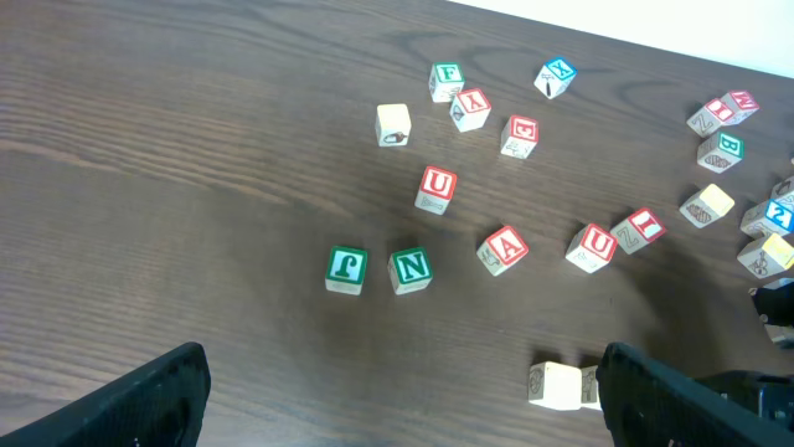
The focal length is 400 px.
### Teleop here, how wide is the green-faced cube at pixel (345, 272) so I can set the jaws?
approximately 29 mm

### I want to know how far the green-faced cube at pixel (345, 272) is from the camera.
approximately 328 mm

